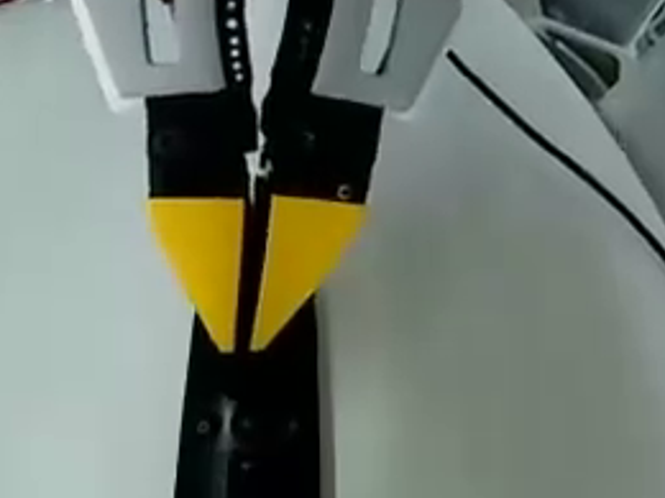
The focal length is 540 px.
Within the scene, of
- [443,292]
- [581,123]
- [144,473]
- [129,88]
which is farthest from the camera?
[581,123]

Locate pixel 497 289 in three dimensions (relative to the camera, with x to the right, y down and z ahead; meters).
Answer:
(0.063, 0.013, 0.200)

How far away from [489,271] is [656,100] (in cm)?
18.6

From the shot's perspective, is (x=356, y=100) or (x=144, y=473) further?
(x=144, y=473)

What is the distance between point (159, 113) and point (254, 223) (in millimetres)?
34

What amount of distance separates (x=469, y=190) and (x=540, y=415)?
111mm

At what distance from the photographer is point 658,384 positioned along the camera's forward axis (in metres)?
0.179

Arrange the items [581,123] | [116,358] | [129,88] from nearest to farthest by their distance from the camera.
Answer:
[129,88]
[116,358]
[581,123]

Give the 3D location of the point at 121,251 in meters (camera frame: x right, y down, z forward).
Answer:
(-0.080, -0.001, 0.197)

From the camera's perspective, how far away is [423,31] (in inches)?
4.30

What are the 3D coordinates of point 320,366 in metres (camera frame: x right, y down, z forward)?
(-0.003, 0.037, 0.168)

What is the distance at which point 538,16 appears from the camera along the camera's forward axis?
129.3 centimetres

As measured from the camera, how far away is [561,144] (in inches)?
11.26

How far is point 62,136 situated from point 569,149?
26.9 cm

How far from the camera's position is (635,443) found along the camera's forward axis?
16.0cm

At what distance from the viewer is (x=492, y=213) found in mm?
232

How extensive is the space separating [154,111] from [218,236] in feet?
0.102

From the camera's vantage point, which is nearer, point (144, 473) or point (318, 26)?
point (318, 26)

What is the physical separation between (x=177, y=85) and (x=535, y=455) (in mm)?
143

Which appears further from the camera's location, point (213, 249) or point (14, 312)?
point (14, 312)

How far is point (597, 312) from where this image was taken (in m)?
0.200

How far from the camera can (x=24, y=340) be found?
164mm

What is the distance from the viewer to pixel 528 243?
221mm
